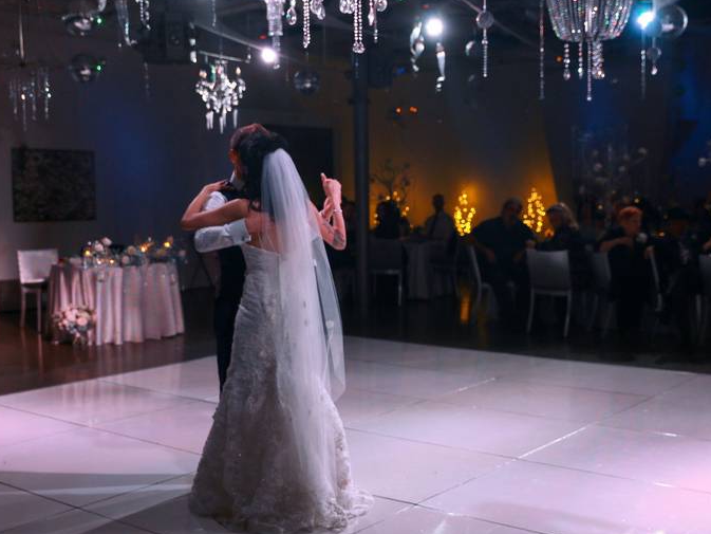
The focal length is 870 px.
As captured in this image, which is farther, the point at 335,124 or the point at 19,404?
the point at 335,124

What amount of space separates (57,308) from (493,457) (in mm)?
5488

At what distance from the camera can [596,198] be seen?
13.4 meters

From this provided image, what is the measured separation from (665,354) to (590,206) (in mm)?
4086

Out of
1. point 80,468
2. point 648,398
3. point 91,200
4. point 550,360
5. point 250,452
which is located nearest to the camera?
point 250,452

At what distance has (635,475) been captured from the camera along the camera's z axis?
14.4ft

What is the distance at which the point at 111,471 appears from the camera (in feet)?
15.2

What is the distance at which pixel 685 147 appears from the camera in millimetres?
13912

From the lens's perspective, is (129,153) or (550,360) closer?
(550,360)

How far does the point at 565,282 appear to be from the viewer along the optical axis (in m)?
8.79

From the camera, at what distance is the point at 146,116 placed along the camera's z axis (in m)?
12.5

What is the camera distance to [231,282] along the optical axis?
440 centimetres

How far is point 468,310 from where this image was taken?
10.8m

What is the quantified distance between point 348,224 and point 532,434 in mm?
7152

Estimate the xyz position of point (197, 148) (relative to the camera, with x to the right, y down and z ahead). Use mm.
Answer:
(-2410, -1803, 13218)

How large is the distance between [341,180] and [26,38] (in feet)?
20.8

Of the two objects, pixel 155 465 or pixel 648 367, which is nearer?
pixel 155 465

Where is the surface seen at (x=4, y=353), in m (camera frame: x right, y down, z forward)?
(-3.28, 0.81, 8.22)

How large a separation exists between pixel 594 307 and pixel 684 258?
1.32 metres

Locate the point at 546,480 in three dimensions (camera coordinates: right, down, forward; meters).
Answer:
(0.96, 1.07, 4.34)

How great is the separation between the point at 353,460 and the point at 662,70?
36.0 feet

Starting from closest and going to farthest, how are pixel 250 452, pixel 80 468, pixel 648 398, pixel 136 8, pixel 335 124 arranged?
pixel 250 452, pixel 80 468, pixel 648 398, pixel 136 8, pixel 335 124

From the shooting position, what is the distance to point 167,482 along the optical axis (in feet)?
14.5
